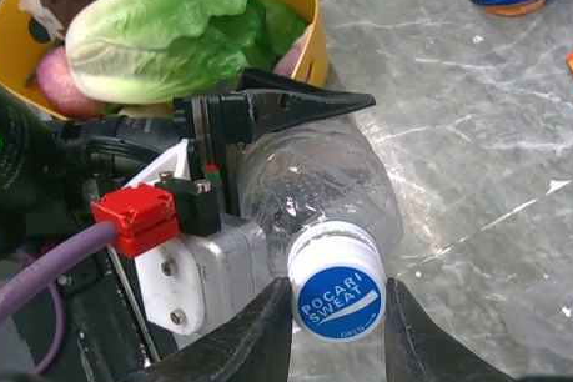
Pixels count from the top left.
Input: To turn away from the yellow basket @ (14, 55), should the wrist camera pan right or left?
Output: right
Input: Suppose two copies of the yellow basket @ (14, 55) slid sideways at the same speed in opposite directions. Which way, right or left, is the one that exits the photo first going?
Output: left
